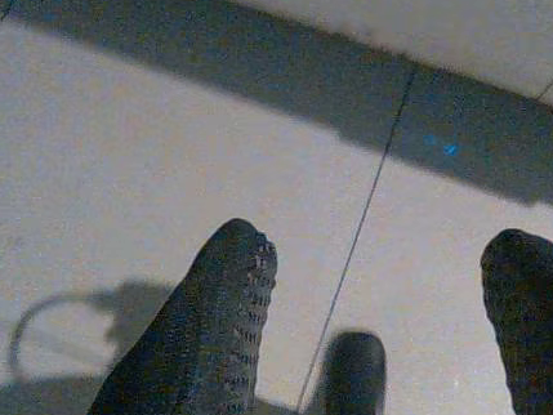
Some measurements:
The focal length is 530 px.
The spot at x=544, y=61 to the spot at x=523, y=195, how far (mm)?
Approx. 173 millimeters
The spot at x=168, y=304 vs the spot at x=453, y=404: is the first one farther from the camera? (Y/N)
N
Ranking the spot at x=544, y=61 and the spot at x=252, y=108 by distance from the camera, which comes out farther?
The spot at x=252, y=108
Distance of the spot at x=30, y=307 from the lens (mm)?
Approx. 647 millimeters
